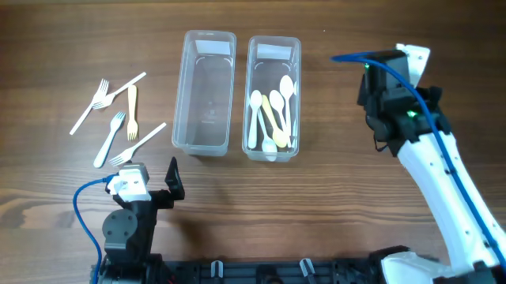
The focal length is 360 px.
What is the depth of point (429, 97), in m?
0.66
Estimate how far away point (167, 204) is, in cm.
71.9
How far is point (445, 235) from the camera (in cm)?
45.7
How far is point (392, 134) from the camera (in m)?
0.52
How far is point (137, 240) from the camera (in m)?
0.60
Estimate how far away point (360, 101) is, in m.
0.73
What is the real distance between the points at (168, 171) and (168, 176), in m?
0.01
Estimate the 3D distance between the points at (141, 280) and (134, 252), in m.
0.05
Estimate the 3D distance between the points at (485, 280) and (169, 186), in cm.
52.9
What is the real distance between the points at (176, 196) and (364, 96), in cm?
42.6
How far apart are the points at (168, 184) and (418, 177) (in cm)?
44.4
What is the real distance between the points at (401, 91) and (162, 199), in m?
0.47
